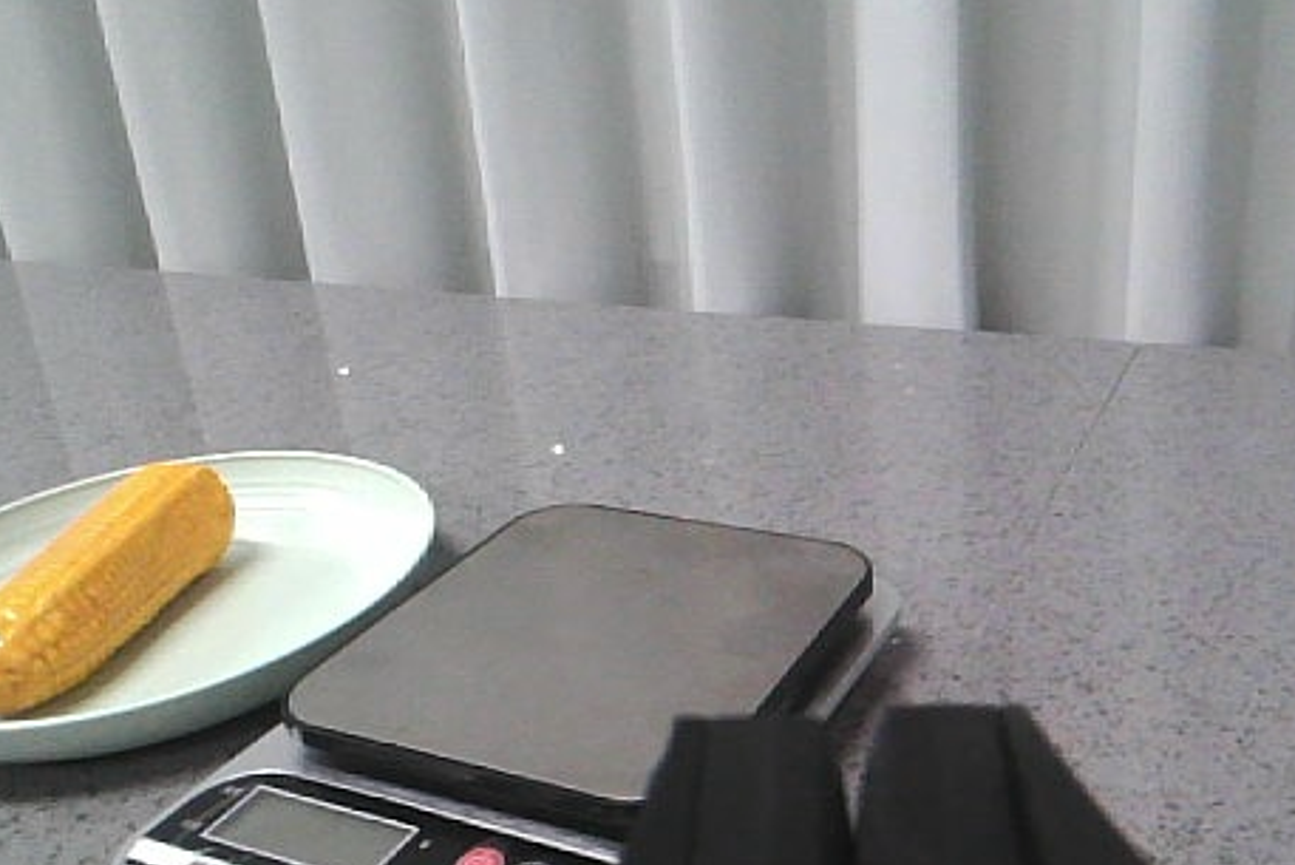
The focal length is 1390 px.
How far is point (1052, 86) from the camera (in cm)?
72.5
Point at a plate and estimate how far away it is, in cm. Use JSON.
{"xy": [332, 528], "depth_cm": 55.0}
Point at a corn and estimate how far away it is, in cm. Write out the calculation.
Pixel: (100, 582)
Edges: (46, 549), (127, 641)
Size in the image = sqrt((127 - 46)^2 + (641 - 549)^2) = 123 px
Physical size: about 4.3 cm
Depth = focal length * physical size / size in the image = 1390 * 4.3 / 123 = 48.6 cm
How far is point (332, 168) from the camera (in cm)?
90.5
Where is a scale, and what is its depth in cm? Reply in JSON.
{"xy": [415, 840], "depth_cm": 36.2}
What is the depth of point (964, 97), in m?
0.719
